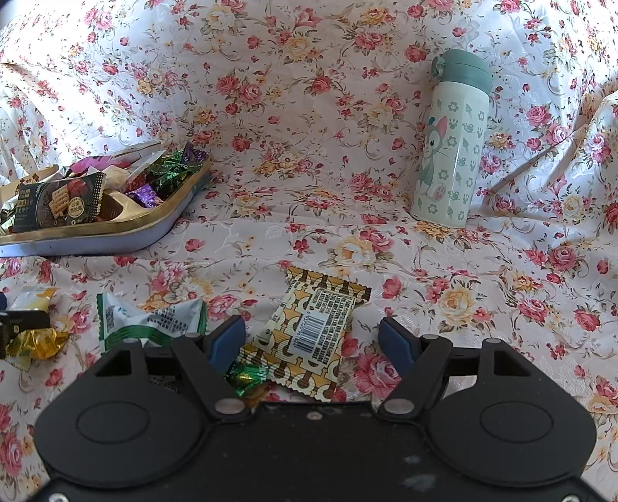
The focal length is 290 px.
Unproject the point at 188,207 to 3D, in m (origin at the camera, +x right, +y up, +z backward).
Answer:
(-0.127, 0.045, -0.264)

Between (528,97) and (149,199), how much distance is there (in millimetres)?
385

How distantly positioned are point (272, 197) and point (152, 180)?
0.413 ft

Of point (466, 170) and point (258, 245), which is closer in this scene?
point (258, 245)

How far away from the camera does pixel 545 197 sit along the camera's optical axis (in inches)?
9.02

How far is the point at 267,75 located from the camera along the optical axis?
27.1 cm

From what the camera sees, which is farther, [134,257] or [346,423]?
[134,257]

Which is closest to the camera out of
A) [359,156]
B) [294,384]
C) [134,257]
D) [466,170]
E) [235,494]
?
[235,494]

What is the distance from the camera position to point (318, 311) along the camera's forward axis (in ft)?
0.433

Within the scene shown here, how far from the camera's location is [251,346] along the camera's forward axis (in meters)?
0.122

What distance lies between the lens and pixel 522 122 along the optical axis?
0.748 ft

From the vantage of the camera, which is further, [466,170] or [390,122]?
[390,122]

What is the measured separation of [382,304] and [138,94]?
38.0 centimetres

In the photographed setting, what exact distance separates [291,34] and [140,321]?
0.279m

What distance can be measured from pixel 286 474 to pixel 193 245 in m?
0.202

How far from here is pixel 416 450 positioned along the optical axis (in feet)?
0.138

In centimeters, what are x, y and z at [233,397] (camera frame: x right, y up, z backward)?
(-1.9, -3.3, -5.8)

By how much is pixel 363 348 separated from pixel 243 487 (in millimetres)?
119

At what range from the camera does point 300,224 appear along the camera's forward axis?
0.786ft

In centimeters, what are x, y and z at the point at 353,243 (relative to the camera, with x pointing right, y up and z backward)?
(2.8, 0.8, -22.0)

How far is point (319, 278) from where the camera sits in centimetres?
14.6

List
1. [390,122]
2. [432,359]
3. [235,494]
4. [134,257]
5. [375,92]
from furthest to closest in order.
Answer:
[390,122] → [375,92] → [134,257] → [432,359] → [235,494]

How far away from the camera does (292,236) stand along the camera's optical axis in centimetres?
22.5
